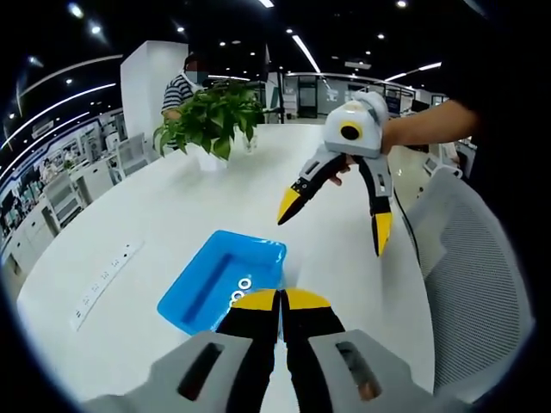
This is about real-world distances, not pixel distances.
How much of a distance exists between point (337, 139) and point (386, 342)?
0.277 meters

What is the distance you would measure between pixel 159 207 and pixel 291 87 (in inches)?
255.91

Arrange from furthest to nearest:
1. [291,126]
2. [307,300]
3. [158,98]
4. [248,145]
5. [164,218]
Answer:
1. [158,98]
2. [291,126]
3. [248,145]
4. [164,218]
5. [307,300]

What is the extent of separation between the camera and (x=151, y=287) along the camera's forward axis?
23.5 cm

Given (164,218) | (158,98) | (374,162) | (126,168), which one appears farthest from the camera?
(158,98)

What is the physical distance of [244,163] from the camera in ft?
2.278

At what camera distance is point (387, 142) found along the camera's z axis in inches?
9.43

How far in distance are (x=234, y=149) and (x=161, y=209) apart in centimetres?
56.3

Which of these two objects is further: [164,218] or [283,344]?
[164,218]

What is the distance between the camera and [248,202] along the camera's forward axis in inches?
17.95

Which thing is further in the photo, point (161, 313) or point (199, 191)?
point (199, 191)

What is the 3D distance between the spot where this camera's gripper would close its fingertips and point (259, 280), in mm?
160

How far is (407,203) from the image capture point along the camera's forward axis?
1.815 m

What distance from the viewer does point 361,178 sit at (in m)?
0.557

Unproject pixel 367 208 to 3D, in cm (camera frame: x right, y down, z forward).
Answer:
(21.7, 0.3, 41.3)

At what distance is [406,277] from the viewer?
0.238 metres

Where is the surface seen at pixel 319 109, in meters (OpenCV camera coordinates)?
(1.405, -3.392, 5.576)

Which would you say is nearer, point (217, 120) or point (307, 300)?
point (307, 300)

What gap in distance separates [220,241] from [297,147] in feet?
2.344

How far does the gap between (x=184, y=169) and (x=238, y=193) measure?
38.8 centimetres

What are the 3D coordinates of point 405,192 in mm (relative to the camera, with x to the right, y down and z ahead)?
(1726, -204, 2045)

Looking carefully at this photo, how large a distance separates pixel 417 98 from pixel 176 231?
276.65 inches

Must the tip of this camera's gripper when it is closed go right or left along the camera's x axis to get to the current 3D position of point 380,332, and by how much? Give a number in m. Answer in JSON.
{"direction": "right", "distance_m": 0.132}

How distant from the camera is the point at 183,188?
54.3 centimetres

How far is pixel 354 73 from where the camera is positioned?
4.474 m

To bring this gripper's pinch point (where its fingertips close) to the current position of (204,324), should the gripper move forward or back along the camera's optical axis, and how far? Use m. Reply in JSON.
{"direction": "forward", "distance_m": 0.078}

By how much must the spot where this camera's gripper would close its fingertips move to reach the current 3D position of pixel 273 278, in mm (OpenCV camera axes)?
(-12, 37, 115)
